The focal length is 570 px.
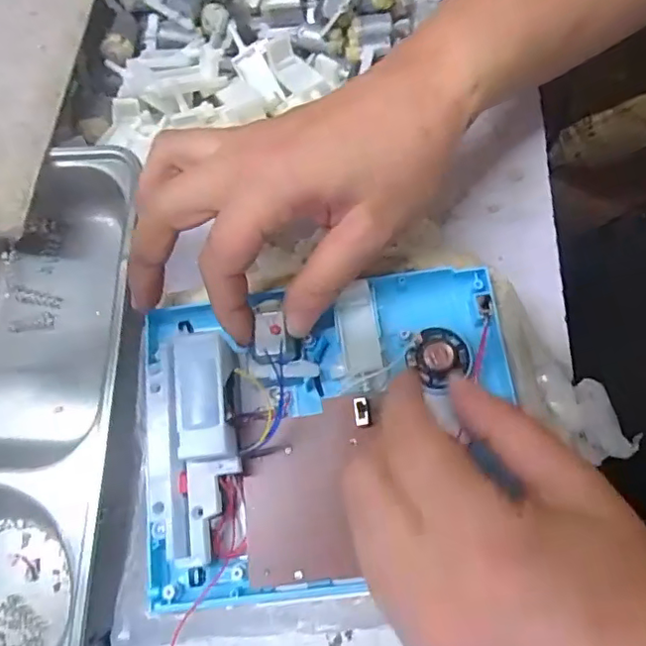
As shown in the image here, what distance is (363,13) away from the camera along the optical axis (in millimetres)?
344

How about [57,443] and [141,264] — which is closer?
[141,264]

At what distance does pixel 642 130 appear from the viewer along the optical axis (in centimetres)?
63.4

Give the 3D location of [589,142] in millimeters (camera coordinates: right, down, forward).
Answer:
(308, -209, 664)

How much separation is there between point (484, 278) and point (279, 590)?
0.162 metres

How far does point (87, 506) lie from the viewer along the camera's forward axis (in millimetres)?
259

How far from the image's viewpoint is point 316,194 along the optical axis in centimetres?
21.3

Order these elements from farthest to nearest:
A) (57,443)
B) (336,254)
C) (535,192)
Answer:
(535,192)
(57,443)
(336,254)

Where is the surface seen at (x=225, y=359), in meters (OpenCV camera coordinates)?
(-0.041, 0.015, 0.241)

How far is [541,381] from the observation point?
25.9cm

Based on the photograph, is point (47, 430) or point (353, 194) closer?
point (353, 194)

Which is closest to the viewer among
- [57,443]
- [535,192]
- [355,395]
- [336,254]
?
[336,254]

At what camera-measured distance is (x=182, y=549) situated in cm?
22.8

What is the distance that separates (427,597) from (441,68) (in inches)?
7.31

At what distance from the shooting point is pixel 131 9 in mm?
352

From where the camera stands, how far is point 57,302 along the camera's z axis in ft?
1.048

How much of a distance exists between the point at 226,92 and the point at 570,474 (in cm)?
26.4

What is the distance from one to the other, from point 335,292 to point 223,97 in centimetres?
15.2

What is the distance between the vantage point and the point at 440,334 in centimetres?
26.5

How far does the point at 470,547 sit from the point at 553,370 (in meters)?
0.131

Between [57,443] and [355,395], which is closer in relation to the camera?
[355,395]

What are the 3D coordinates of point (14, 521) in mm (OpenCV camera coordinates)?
(-153, 99, 284)

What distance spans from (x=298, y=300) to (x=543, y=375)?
0.117m
